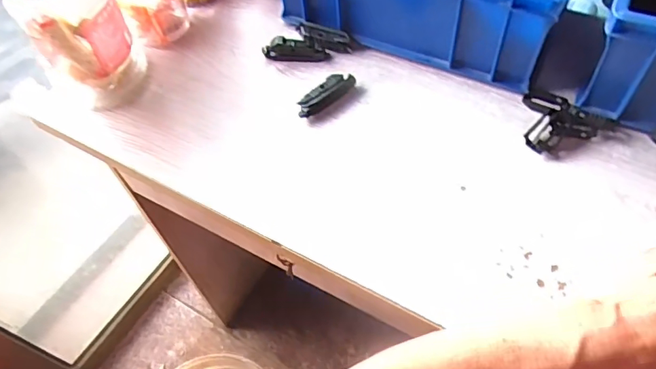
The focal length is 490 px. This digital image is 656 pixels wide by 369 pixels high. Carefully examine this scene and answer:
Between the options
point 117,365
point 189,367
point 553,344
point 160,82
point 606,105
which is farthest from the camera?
point 117,365

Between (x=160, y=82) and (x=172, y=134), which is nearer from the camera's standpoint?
(x=172, y=134)

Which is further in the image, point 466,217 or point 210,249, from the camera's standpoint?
point 210,249

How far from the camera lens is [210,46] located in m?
0.627

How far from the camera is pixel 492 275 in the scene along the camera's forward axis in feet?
1.424

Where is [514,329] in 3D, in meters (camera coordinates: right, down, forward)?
(0.132, 0.103, 0.347)

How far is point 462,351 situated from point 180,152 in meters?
0.348

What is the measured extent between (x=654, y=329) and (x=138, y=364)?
44.16 inches

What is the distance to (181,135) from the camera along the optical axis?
537 mm

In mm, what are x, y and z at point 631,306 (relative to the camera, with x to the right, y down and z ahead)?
(222, 90, 359)

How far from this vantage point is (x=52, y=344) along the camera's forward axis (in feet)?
3.824

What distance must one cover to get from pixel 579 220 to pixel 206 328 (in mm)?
983

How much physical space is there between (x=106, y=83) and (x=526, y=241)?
47.8cm

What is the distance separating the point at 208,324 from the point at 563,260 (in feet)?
3.218

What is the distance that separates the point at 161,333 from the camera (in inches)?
47.15

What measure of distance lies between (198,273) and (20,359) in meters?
0.379

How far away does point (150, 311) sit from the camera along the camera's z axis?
123.1 cm

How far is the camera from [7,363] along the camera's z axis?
0.896m

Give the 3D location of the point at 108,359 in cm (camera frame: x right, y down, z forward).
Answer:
(-51.7, 41.3, 115.6)

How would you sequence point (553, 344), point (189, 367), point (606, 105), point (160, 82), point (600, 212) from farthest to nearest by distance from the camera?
point (189, 367) > point (160, 82) > point (606, 105) > point (600, 212) > point (553, 344)

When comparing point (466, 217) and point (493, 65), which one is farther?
point (493, 65)

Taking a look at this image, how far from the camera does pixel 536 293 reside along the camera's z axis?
0.417 meters

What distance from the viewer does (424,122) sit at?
539 millimetres
